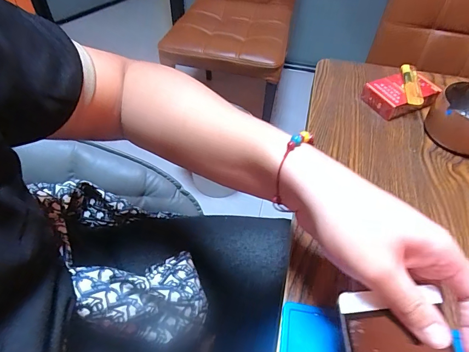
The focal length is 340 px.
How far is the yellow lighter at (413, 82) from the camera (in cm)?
45.2
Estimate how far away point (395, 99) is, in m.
0.45
